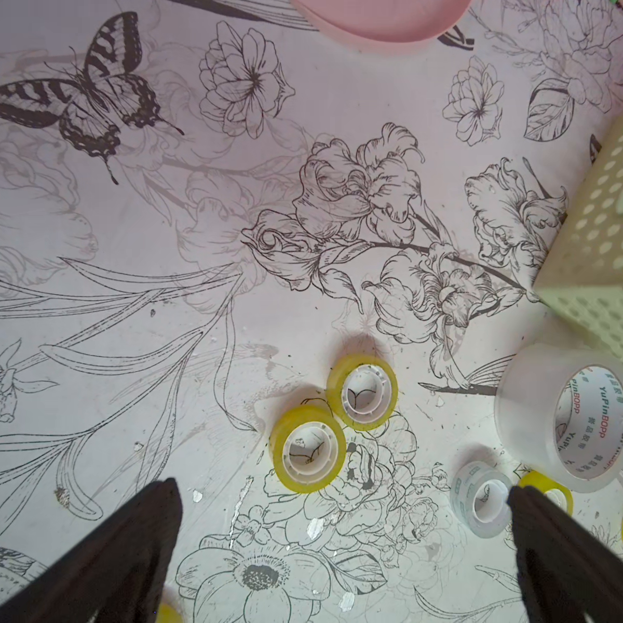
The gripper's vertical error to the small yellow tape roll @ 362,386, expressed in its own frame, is 0.070 m down.
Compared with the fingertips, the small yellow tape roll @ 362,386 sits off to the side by 0.013 m right.
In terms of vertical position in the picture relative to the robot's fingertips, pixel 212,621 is further down.
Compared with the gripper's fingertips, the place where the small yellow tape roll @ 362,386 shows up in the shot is higher.
